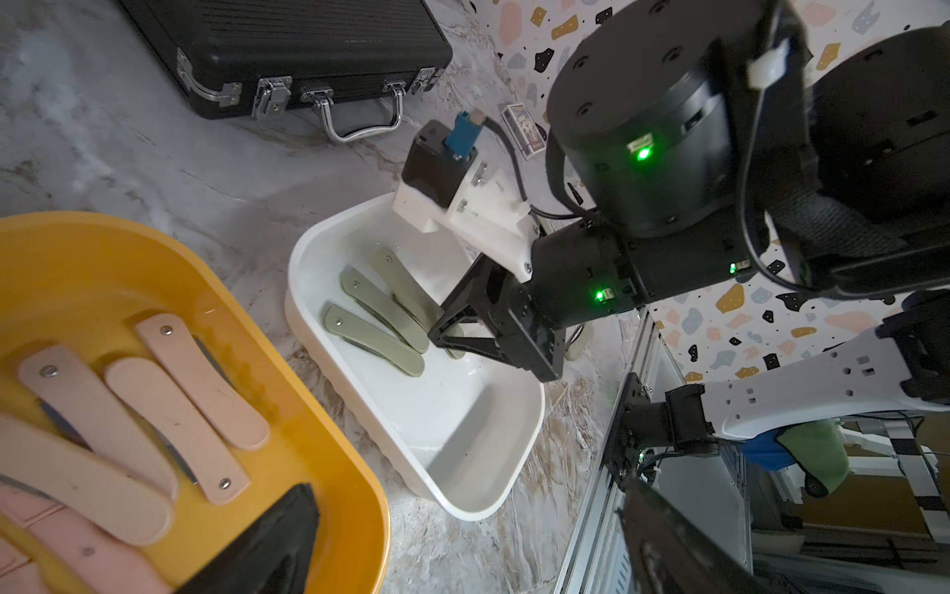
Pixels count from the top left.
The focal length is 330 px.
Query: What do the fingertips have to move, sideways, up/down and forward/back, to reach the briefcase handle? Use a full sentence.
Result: Relative to the gripper's fingertips, the briefcase handle is positioned 0.137 m left, 0.113 m up and 0.288 m forward.
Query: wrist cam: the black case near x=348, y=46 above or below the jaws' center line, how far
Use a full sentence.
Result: The gripper-frame vertical offset from the gripper line to the black case comes out to 0.149 m up.
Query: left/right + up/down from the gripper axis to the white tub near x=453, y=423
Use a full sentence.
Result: The in-plane displacement from the gripper axis to the white tub near x=453, y=423 amounts to 0.016 m left and 0.155 m down.
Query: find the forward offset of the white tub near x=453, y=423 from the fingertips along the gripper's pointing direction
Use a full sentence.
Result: Depth-wise, along the approach, the white tub lies in front of the fingers by 0.183 m.
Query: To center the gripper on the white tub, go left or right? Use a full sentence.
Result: To grasp the white tub, the jaws have to slide left.
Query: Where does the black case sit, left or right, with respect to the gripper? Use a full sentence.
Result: In this image, the black case sits on the gripper's left.
